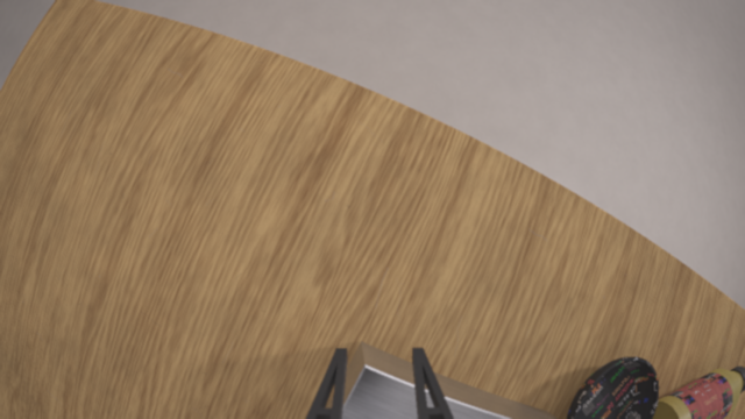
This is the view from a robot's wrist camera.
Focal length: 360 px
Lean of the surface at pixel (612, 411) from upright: 90 deg
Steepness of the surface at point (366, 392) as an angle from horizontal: 0 deg
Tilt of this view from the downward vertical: 9 deg
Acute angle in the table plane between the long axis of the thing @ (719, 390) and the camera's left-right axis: 3 deg
